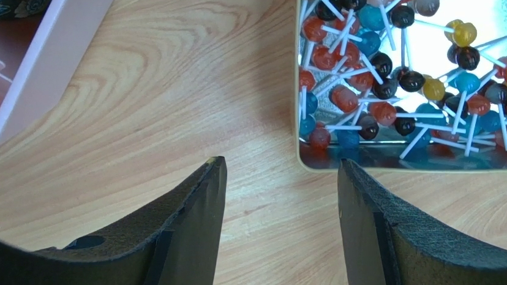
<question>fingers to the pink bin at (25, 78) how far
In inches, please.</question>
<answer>4.6</answer>
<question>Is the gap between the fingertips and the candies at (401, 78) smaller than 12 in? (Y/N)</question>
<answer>Y</answer>
